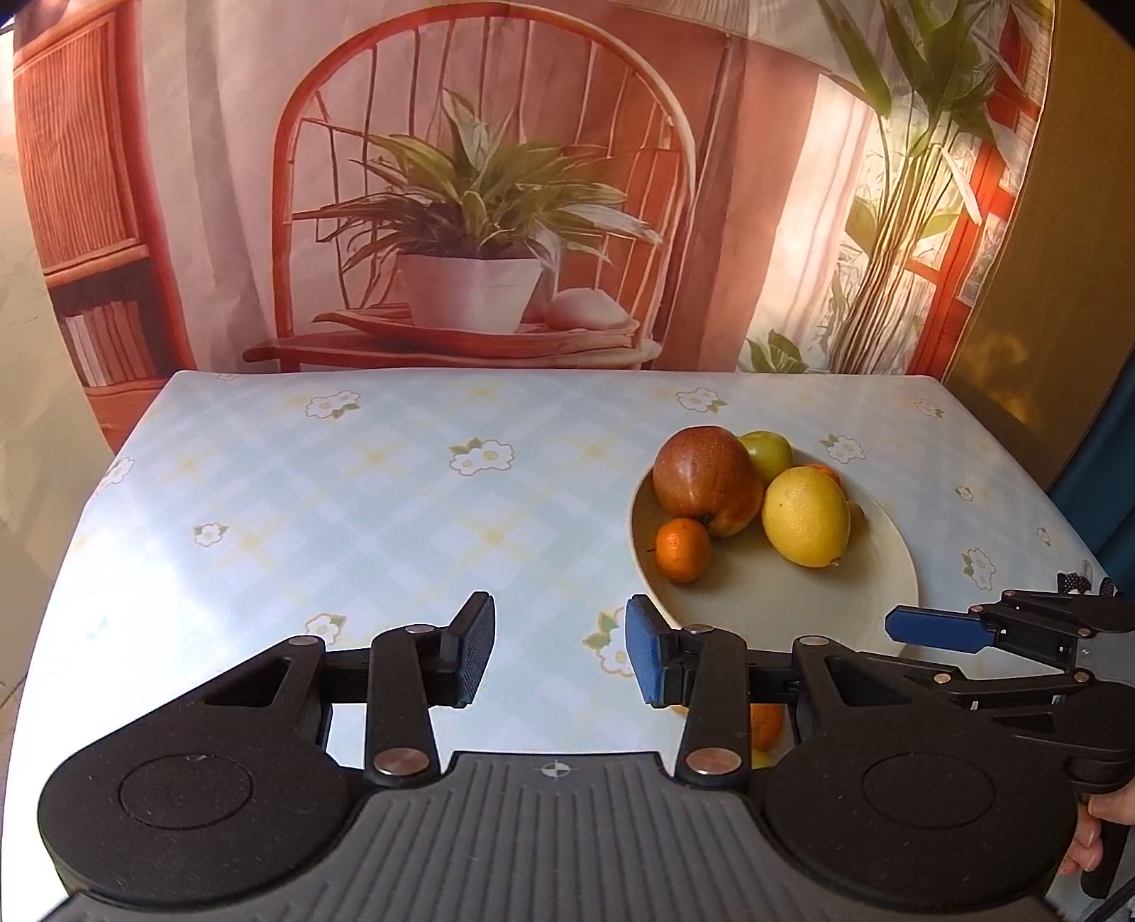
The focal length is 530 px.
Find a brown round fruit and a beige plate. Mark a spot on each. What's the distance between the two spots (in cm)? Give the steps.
Brown round fruit: at (707, 478), depth ≈ 29.1 cm
Beige plate: at (770, 600), depth ≈ 29.0 cm
Difference in the image plane ≈ 8.3 cm
Depth difference = 29.1 − 29.0 = 0.1 cm
Straight-line distance = √(difference in the image plane² + depth difference²) = √(8.3² + 0.1²) = 8.3 cm
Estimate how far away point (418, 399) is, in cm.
40.8
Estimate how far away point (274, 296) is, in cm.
47.0
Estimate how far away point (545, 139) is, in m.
0.40
